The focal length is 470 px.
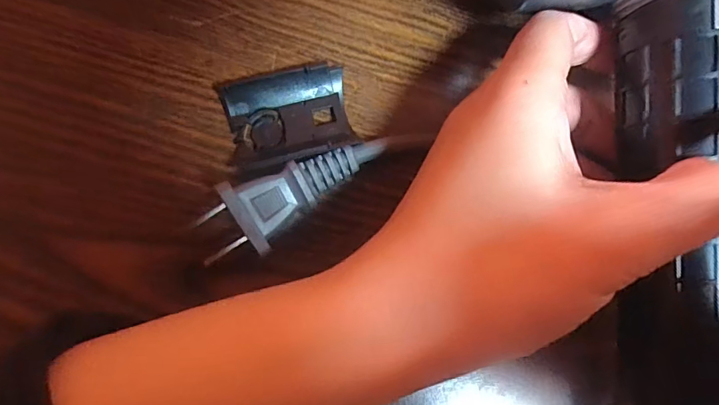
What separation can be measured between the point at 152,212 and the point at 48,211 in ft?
0.109

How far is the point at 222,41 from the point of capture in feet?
0.552

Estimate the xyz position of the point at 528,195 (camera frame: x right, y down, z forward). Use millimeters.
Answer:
(40, -2, 111)

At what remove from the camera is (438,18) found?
179 millimetres

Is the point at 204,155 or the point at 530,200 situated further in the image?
the point at 204,155

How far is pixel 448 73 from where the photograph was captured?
177mm

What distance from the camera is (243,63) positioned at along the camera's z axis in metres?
0.169

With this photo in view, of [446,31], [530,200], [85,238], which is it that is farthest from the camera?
[446,31]

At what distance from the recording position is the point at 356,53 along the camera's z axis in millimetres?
174

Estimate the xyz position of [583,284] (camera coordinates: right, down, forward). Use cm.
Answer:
(5.0, 1.8, 10.5)

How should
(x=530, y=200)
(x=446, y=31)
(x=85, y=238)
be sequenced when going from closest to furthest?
(x=530, y=200) → (x=85, y=238) → (x=446, y=31)

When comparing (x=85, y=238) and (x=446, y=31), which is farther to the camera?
(x=446, y=31)

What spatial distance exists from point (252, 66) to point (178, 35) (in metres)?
0.028

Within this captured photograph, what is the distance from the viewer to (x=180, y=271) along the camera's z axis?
15.9 cm

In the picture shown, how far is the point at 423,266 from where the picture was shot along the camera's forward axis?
112 millimetres

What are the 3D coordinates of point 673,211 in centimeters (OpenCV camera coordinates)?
(7.0, 0.2, 10.4)

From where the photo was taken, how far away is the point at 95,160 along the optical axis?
0.530 feet

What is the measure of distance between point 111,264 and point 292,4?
11.1 cm

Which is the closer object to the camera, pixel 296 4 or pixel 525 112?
pixel 525 112

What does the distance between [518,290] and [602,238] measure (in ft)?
0.072

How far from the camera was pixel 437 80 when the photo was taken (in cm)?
17.6

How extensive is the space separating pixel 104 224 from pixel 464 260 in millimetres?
120
